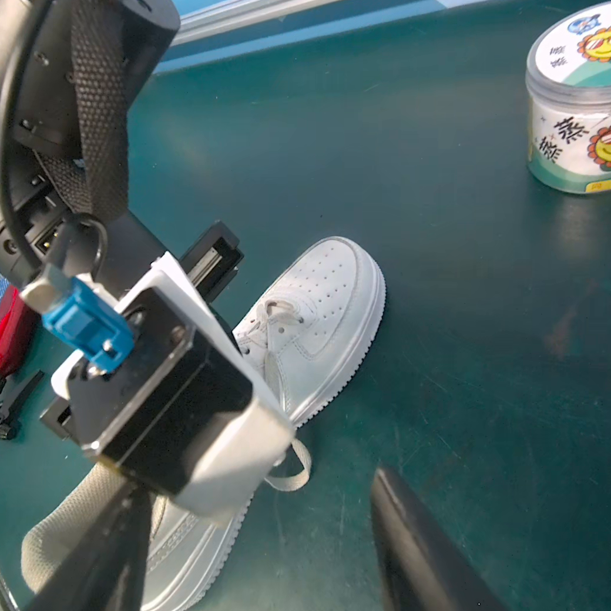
the shoe at pixel (306, 329) distance from fingertips: 7.1 inches
